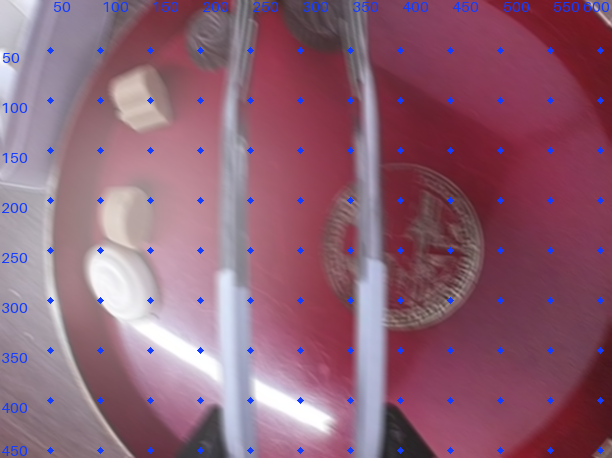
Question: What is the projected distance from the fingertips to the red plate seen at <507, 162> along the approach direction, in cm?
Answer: 9.9 cm

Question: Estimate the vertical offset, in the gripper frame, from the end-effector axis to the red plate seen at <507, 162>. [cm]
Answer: 3.8 cm up

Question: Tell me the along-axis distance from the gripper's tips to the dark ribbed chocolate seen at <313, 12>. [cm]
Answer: 11.5 cm

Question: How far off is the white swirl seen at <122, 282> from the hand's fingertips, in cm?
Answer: 10.3 cm

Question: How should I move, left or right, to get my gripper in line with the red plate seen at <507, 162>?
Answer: Right

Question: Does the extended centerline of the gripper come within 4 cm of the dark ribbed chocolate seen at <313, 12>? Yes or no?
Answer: No

